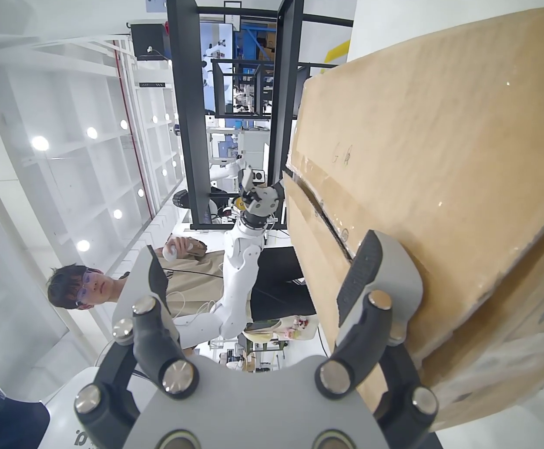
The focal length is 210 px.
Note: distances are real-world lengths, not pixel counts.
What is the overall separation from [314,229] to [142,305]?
143 millimetres

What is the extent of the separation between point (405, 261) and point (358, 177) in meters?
0.062

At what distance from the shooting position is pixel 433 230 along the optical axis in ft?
0.255

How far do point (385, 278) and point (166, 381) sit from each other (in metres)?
0.077

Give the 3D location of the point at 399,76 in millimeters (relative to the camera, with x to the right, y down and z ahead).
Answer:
(62, -71, 96)

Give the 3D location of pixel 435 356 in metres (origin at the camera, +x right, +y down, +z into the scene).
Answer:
(0.062, 0.050, 0.077)

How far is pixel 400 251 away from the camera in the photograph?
86 mm

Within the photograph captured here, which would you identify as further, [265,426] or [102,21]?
[102,21]

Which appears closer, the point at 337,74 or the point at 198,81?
the point at 337,74

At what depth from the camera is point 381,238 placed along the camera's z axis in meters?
0.091

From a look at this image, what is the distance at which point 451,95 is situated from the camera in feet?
0.233

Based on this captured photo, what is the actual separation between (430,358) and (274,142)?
984 millimetres

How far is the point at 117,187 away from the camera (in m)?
4.150

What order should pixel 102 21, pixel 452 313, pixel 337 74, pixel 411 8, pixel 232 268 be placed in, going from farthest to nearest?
pixel 102 21 → pixel 232 268 → pixel 411 8 → pixel 337 74 → pixel 452 313

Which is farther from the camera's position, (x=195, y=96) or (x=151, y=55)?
(x=151, y=55)

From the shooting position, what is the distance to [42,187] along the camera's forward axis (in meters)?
2.704

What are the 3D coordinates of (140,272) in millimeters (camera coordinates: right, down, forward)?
(-59, 22, 93)

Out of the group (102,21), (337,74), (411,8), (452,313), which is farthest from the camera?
(102,21)

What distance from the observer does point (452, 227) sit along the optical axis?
0.070 meters

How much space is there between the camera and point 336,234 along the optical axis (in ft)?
0.494

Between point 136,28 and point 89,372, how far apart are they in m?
4.021

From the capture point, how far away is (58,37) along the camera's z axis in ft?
7.791

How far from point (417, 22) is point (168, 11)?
0.571 meters
